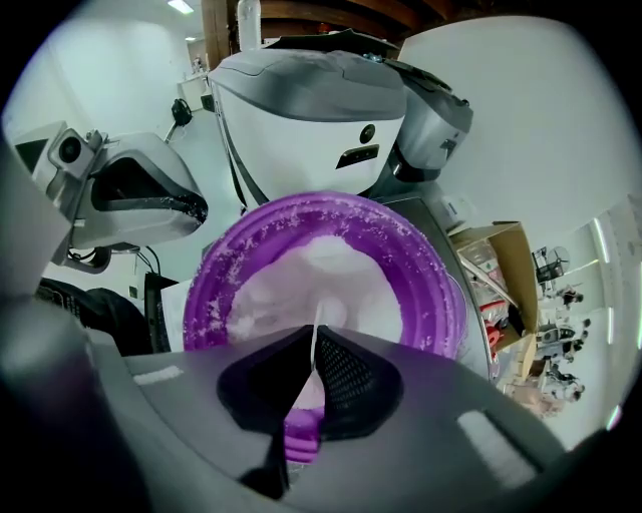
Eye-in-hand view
Question: The white detergent powder @ <331, 262> and the spot at <230, 239>: distance?
Answer: 99 mm

Question: Could you estimate how far the white detergent powder @ <331, 262> is from the camera?
Answer: 154 mm

Question: Is the spot at <338, 254> more remote from the camera than the spot at <230, 239>?
Answer: yep

Question: how far away is the spot at <446, 257> from the camera in this shot
Answer: 287 mm

Question: Note to self: check how much farther the spot at <296, 188> is from the camera than the spot at <250, 121>.
Answer: 145 mm

